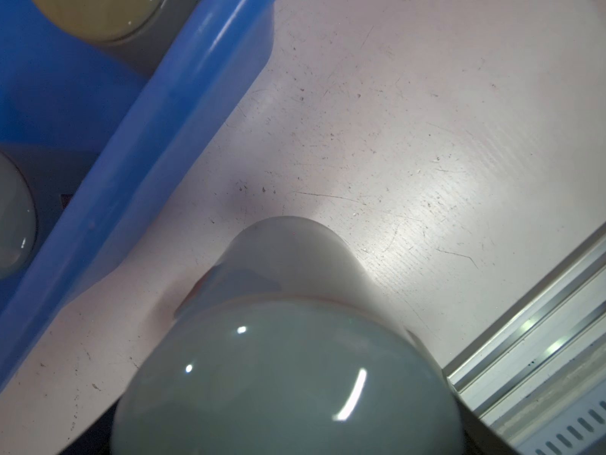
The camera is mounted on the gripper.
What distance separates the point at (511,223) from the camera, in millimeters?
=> That's 218 mm.
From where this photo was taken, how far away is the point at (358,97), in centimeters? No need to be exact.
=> Approximately 20 cm.
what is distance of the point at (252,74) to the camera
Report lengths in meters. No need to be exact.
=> 0.18 m.
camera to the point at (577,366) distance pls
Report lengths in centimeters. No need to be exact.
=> About 24 cm.
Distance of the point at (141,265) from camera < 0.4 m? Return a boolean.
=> True
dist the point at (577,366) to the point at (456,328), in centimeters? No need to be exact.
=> I get 10 cm.
